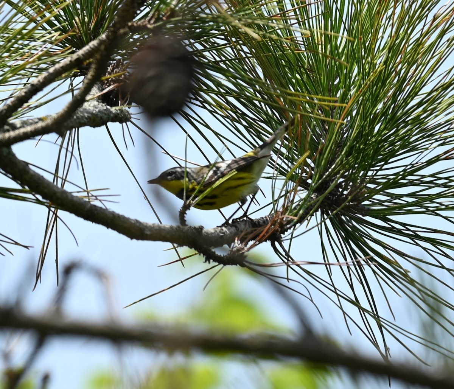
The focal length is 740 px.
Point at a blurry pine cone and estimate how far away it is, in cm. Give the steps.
Location: (161, 76)
Edge pixels: (153, 116), (168, 37)
Size in the image = √((168 - 153)² + (116 - 37)²) = 80 px
Actual size ≈ 4.5 cm
Depth = focal length · actual size / size in the image = 740 · 4.5 / 80 = 41.6 cm
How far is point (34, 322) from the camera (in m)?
0.257
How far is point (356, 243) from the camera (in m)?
0.509
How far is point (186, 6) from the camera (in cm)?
40.5
